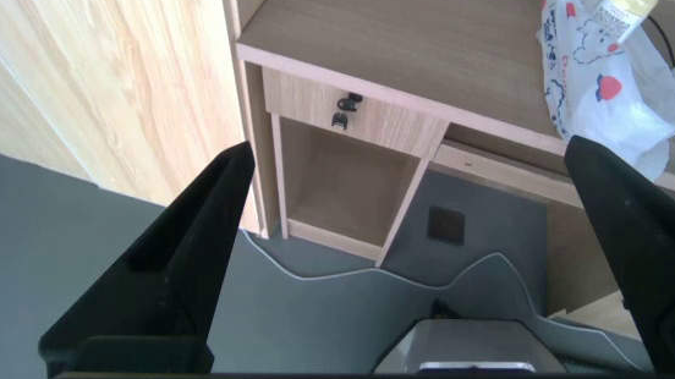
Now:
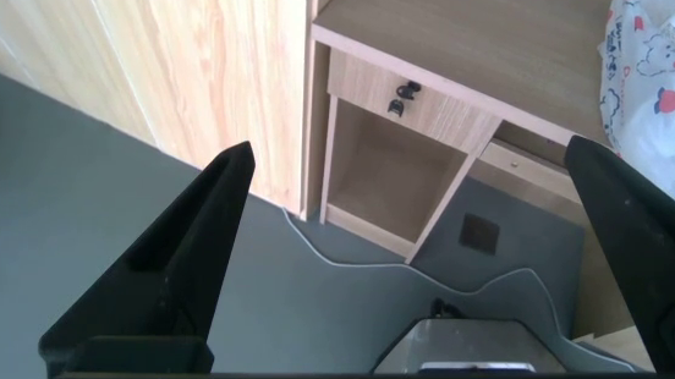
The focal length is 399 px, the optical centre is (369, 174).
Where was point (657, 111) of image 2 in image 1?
[599, 99]
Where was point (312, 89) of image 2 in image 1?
[250, 109]
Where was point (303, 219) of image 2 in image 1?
[265, 237]
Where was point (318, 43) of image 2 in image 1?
[247, 63]
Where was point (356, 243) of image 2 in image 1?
[323, 254]
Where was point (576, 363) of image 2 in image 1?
[554, 339]
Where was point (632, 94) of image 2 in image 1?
[574, 84]
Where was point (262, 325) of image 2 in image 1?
[235, 356]
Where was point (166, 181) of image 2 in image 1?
[112, 218]
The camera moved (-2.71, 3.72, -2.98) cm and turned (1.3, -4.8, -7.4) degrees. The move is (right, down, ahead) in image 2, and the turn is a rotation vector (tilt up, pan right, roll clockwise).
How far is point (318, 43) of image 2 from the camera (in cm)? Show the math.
Match in image 1: (247, 63)
Lens distortion: small
Without the rotation = (247, 63) rotated by (-1.3, 4.8, 7.4) degrees = (297, 63)
Shift in x = 297 − 318 = -21 px
Pixels from centre = 297 − 369 = -72 px
Depth = (focal length × move right − pixels from centre × move ahead) ÷ shift = (399 × (-2.71) − (-72) × (-2.98)) ÷ (-21) = (-1081.29 − 214.56) ÷ (-21) = -1295.85 ÷ (-21) = 61.7 cm
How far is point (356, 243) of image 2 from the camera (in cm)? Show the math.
Match in image 1: (323, 254)
Lens distortion: small
Without the rotation = (323, 254) rotated by (-1.3, 4.8, 7.4) degrees = (346, 258)
Shift in y = 258 − 243 = 15 px
Pixels from centre = 258 − 174 = 84 px
Depth = (focal length × move down − pixels from centre × move ahead) ÷ shift = (399 × 3.72 − 84 × (-2.98)) ÷ 15 = (1484.28 − (-250.32)) ÷ 15 = 1734.6 ÷ 15 = 115.6 cm
